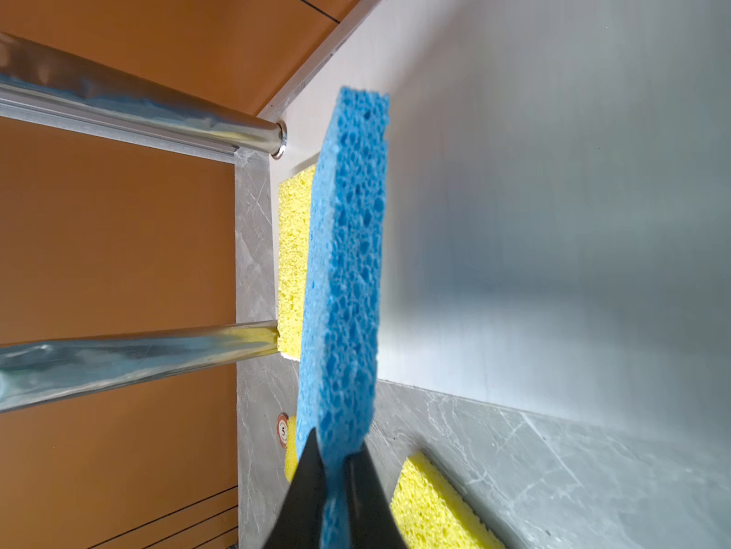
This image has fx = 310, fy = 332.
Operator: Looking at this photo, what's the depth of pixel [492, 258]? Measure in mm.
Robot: Around 126 mm.
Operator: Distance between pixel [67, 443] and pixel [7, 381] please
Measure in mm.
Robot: Around 427 mm.
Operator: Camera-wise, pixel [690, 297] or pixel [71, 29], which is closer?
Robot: Pixel [690, 297].
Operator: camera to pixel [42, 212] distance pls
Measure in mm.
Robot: Around 401 mm.
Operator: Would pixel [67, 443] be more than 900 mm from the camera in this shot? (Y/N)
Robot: N.
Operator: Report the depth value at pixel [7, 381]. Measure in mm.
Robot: Around 138 mm.
